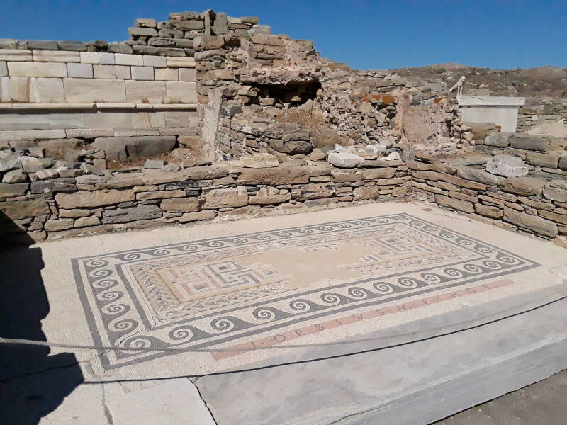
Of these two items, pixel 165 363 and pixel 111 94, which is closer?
pixel 165 363

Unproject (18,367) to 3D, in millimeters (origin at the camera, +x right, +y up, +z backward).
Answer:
(-1538, -900, -2371)

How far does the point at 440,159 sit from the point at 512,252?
7.81ft

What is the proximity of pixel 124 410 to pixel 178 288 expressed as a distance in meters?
1.41

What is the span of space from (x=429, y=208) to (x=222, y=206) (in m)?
3.01

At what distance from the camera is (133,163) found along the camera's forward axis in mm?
9047

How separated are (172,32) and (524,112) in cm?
1330

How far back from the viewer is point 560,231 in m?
4.54

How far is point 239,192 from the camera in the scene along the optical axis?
5.25 meters

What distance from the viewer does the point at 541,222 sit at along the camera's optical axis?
4.68 metres

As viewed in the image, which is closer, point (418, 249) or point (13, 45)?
point (418, 249)

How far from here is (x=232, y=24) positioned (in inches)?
403

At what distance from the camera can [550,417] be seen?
2.42 m

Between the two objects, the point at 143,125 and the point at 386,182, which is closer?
the point at 386,182

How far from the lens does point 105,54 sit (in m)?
9.23

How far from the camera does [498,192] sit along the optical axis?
5.20m

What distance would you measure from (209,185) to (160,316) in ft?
7.70

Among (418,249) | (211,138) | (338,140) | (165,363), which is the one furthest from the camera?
(211,138)

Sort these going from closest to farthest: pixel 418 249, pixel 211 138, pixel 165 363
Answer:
pixel 165 363
pixel 418 249
pixel 211 138

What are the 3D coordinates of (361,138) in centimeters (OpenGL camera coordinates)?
(144, 138, -759)

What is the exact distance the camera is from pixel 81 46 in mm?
8977

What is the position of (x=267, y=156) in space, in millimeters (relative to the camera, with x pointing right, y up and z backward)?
(-219, 763, -5594)

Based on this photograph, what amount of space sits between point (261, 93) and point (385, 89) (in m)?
2.53
